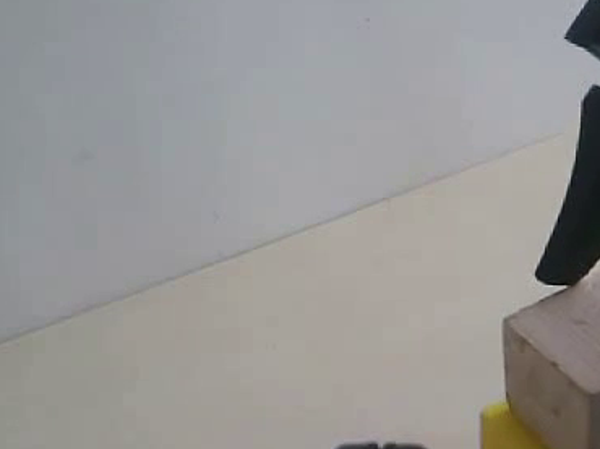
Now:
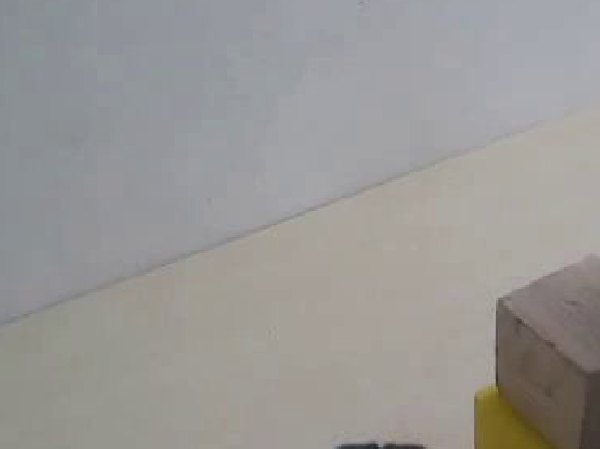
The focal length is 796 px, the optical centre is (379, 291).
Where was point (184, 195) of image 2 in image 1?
[193, 213]
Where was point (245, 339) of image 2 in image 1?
[253, 356]
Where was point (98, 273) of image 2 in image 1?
[107, 290]
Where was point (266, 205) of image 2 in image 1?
[274, 222]
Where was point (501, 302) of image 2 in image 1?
[507, 321]
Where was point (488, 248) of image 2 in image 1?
[495, 266]
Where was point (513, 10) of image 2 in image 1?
[518, 30]
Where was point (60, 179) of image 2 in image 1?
[72, 197]
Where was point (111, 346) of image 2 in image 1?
[120, 362]
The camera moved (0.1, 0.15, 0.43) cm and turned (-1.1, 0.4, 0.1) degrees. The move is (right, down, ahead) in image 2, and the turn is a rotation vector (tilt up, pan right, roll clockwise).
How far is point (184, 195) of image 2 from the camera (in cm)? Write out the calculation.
In image 1: (193, 213)
Lens distortion: small
Without the rotation = (193, 213) rotated by (1.1, -0.4, -0.1) degrees = (187, 198)
Disparity in x = 187 - 184 = 3 px, too small to triangulate
Estimated depth ≈ 65.2 cm
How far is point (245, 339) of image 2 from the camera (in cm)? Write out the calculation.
In image 1: (253, 356)
Lens distortion: small
Without the rotation = (253, 356) rotated by (1.1, -0.4, -0.1) degrees = (248, 341)
Disparity in x = 248 - 245 = 3 px, too small to triangulate
Estimated depth ≈ 59.1 cm
